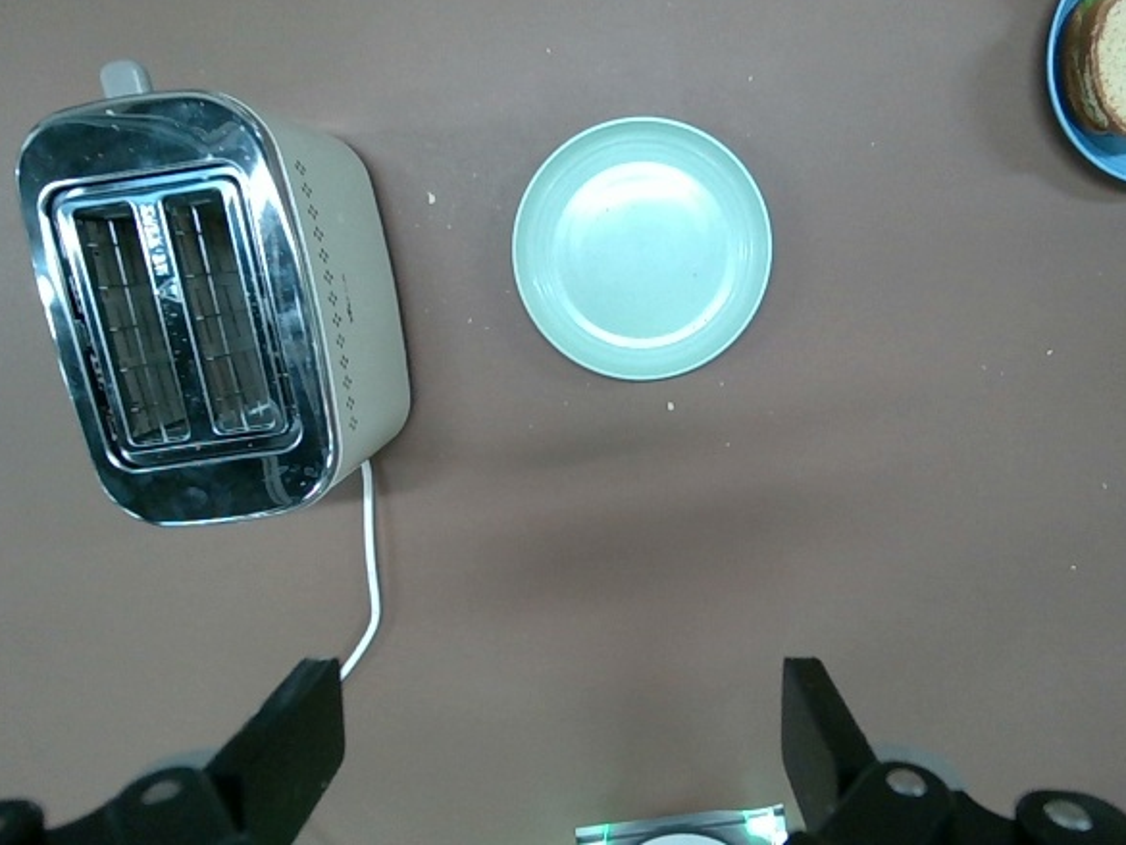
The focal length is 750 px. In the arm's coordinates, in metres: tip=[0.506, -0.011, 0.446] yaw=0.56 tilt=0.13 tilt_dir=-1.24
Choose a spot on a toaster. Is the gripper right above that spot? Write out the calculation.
Toaster: pixel (218, 291)
Spot straight below the gripper: (615, 351)
Gap right in the image ≈ -0.233 m
Gap up in the image ≈ 0.065 m
Image right, in the arm's axes = (cos(yaw), sin(yaw)) = (cos(0.56), sin(0.56)) = (0.847, 0.531)
Image up, in the arm's axes = (-sin(yaw), cos(yaw)) = (-0.531, 0.847)
Move = gap right × image right + gap up × image up = -0.233 × (0.847, 0.531) + 0.065 × (-0.531, 0.847) = (-0.232, -0.069) m
Goal = tip + move = (0.506, -0.011) + (-0.232, -0.069) = (0.274, -0.080) m
Length of the move = √((-0.232)² + (-0.069)²) = 0.242 m
Lined up (within 0.02 m)? 0.242 ≥ 0.02, so no
